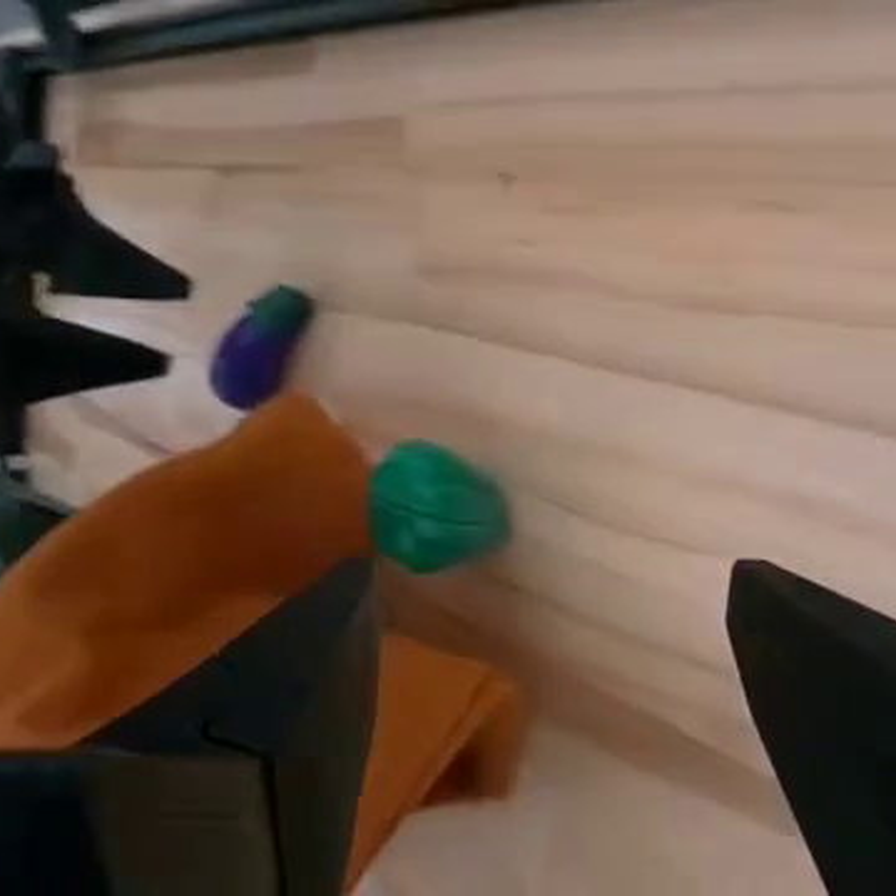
Query: Right or left: which way to slide the gripper toward the orange cloth near x=148, y=581?
Result: left
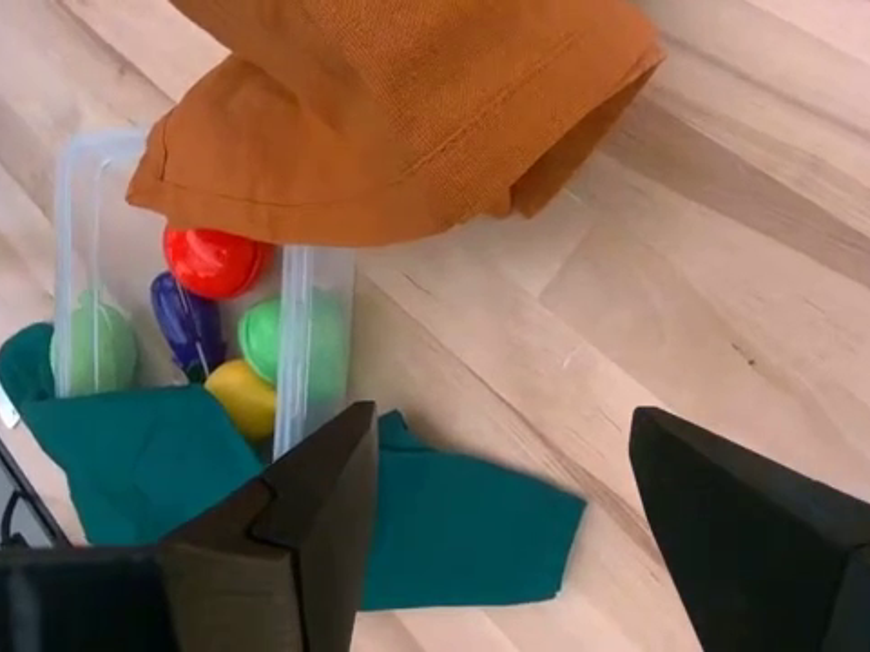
Query: Right or left: which way to slide the gripper toward the orange cloth near x=394, y=116?
Result: left
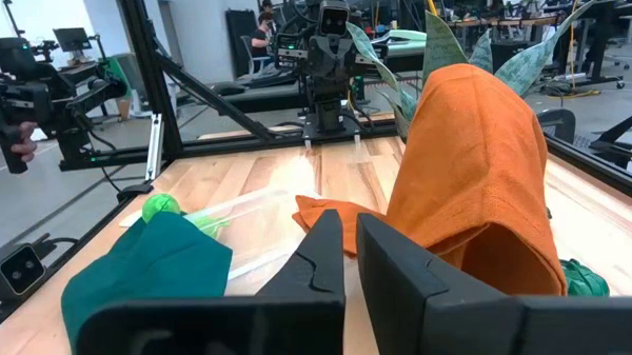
Query: Right or left: which way to slide the gripper toward the orange cloth near x=466, y=208?
Result: right
